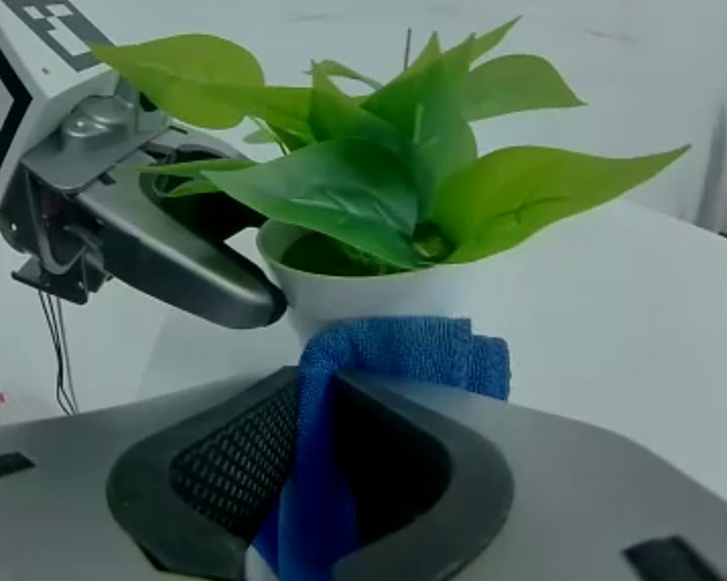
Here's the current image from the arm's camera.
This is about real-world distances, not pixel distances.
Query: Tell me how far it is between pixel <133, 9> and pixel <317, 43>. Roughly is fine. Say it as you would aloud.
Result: Twenty-nine centimetres
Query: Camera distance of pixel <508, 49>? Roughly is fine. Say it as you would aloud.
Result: Forty-five centimetres
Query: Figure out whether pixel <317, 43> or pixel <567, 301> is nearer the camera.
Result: Pixel <317, 43>
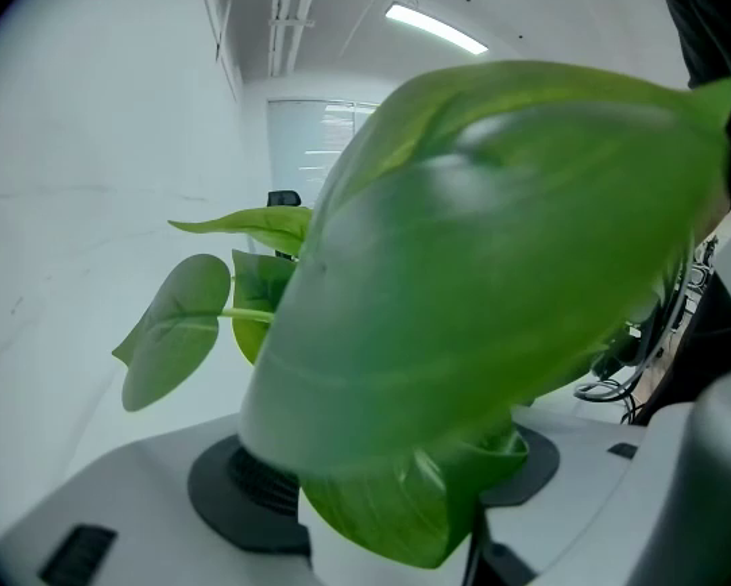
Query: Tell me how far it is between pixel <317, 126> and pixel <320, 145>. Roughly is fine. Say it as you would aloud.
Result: Twenty-three centimetres
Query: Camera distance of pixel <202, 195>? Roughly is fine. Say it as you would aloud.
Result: Seventy-three centimetres
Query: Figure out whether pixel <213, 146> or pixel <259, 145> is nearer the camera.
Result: Pixel <213, 146>
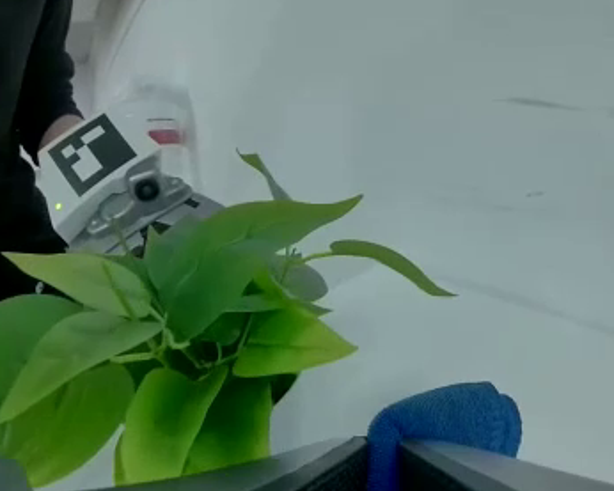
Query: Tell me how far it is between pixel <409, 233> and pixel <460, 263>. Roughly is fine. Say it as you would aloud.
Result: Ten centimetres
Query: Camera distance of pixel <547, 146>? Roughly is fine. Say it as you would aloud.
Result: Twenty-five centimetres
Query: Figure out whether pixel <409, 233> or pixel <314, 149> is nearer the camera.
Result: Pixel <409, 233>
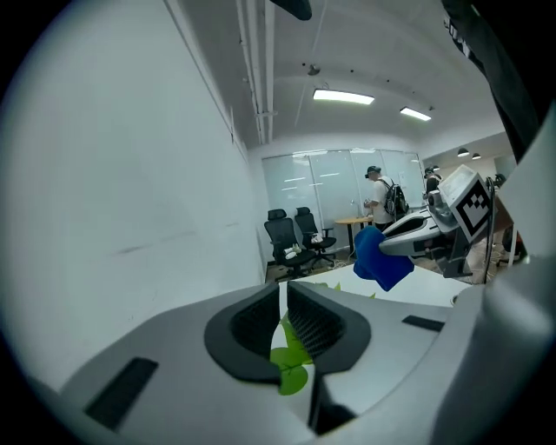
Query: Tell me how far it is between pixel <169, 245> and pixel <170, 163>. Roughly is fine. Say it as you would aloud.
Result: Thirty centimetres
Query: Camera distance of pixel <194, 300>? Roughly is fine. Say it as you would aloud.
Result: Thirty-four centimetres
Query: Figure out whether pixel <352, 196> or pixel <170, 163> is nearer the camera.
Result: Pixel <170, 163>
